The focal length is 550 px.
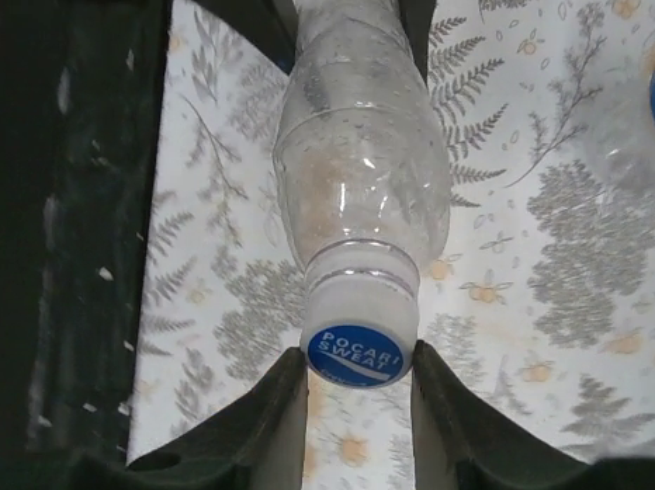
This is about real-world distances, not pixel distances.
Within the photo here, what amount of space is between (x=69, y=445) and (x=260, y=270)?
0.605ft

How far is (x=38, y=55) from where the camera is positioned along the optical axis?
1.337 ft

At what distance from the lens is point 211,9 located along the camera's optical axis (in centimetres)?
19.0

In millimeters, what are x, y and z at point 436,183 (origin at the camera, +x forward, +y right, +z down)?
(175, 35, -19)

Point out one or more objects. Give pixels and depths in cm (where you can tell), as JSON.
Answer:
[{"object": "unlabelled clear bottle", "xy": [359, 156]}, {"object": "blue cap", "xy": [354, 343], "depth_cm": 13.3}]

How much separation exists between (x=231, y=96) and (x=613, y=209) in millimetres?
263

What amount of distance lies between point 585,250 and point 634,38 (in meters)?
0.140

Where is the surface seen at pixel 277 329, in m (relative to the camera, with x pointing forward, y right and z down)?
(0.370, -0.033, 0.057)

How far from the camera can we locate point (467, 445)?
7.8 centimetres

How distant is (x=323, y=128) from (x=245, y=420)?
0.100 metres

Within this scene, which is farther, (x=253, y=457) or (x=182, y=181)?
(x=182, y=181)

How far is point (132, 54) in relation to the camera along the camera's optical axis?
0.401m

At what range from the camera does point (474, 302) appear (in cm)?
35.3

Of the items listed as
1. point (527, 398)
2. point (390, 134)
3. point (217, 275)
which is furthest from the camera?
point (217, 275)

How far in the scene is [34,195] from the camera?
40.0cm

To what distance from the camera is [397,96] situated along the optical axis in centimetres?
17.6

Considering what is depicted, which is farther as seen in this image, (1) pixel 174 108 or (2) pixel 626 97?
(1) pixel 174 108

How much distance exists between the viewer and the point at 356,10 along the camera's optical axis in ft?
0.674
